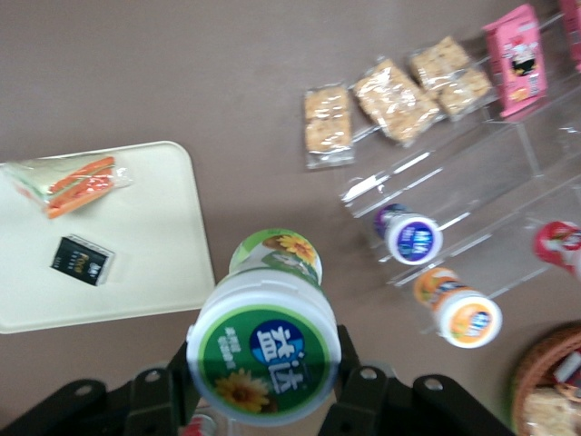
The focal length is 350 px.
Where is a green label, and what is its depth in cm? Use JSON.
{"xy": [265, 363], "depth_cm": 11.9}
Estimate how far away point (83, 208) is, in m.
0.531
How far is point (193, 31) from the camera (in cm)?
48.1
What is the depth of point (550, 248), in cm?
37.8
